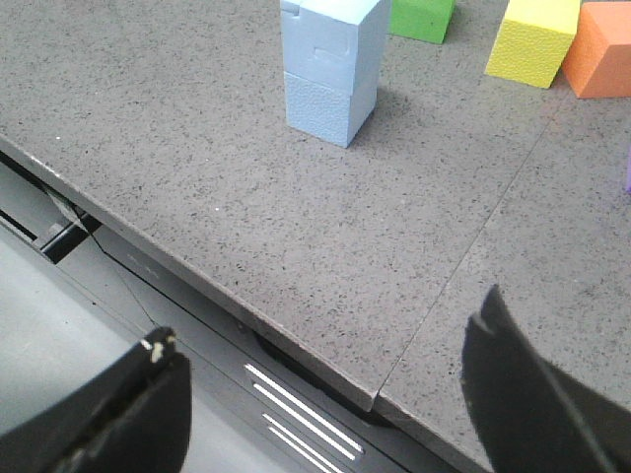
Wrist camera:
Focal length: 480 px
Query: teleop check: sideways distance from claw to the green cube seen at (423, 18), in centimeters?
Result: Just about 10.3cm right.
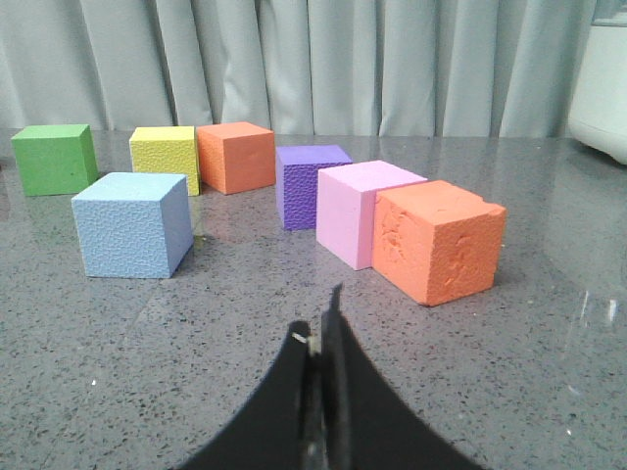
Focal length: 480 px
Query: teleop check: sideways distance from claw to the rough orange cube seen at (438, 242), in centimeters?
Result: Just about 7.3cm right.
